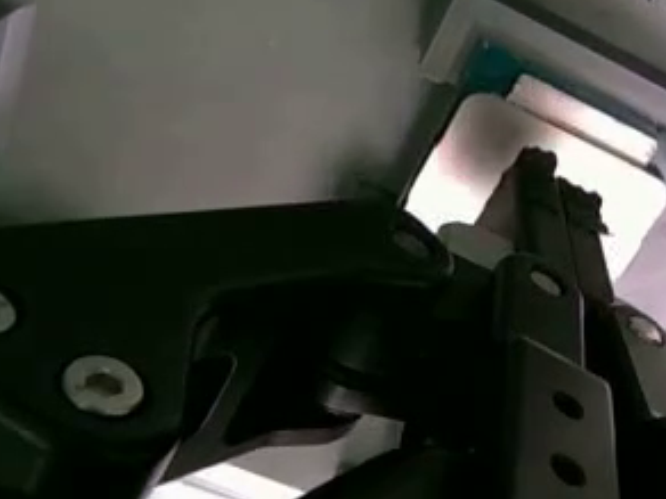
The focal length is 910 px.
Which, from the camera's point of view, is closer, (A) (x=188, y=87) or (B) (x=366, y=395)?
(B) (x=366, y=395)

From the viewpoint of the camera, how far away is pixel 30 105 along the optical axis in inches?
7.37

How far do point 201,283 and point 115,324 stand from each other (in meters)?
0.012

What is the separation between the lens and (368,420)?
0.117m

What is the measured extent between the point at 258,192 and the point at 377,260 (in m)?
0.086

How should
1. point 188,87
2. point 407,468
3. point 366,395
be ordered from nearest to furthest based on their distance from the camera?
1. point 407,468
2. point 366,395
3. point 188,87

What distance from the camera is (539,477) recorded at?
77 millimetres

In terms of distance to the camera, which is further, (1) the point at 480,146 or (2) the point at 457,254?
(1) the point at 480,146

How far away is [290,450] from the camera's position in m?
0.228

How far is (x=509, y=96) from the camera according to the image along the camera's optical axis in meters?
0.156

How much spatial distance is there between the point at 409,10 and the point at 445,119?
0.83 inches

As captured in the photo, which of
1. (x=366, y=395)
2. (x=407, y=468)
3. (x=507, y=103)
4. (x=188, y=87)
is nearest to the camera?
(x=407, y=468)

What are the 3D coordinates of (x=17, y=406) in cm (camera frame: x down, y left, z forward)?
(1.2, 2.3, 7.2)

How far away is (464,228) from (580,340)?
34 millimetres

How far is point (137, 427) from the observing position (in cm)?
7.4

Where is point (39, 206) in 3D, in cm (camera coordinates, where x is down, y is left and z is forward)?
(-0.9, 6.0, 19.9)

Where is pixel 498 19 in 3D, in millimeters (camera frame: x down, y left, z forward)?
(-39, -28, 152)

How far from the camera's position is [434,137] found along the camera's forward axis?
0.165 meters

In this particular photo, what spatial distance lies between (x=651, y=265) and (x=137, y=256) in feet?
0.404

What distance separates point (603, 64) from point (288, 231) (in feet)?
0.246

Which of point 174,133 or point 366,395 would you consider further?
point 174,133

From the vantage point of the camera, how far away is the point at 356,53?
171 millimetres

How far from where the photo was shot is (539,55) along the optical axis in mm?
154
